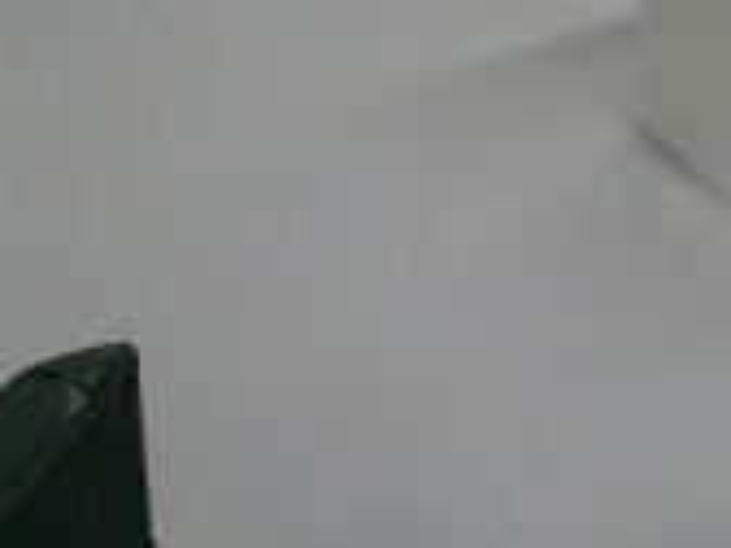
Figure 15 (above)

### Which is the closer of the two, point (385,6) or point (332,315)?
point (332,315)

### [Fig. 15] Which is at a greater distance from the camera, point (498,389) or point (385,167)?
point (385,167)

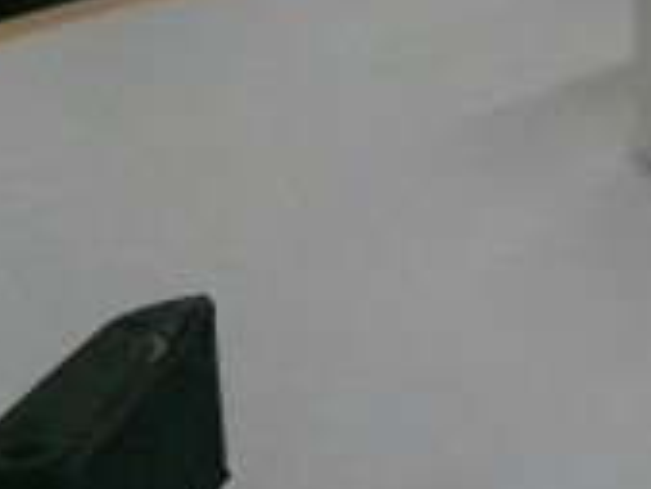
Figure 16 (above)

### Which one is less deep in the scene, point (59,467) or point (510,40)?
point (59,467)

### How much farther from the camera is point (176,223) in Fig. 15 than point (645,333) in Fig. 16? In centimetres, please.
4.1 centimetres

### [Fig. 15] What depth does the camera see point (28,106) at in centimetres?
about 31.5 centimetres

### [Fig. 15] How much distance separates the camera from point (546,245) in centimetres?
about 25.3 centimetres

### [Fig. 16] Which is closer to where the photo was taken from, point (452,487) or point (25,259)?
point (452,487)

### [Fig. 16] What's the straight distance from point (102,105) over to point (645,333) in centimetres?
about 24.6 centimetres

